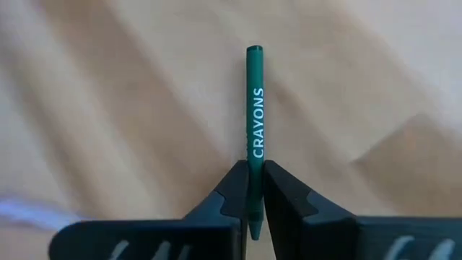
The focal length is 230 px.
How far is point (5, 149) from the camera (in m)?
0.151
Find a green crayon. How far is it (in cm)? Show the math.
Location: (254, 108)
Edges: (255, 45), (255, 240)
Size in pixels = 240 - 45 = 195 px
Physical size ≈ 8.5 cm
Distance = focal length · physical size / size in pixels = 230 · 8.5 / 195 = 10.0 cm
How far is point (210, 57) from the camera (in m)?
0.124
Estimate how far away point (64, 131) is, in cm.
14.2
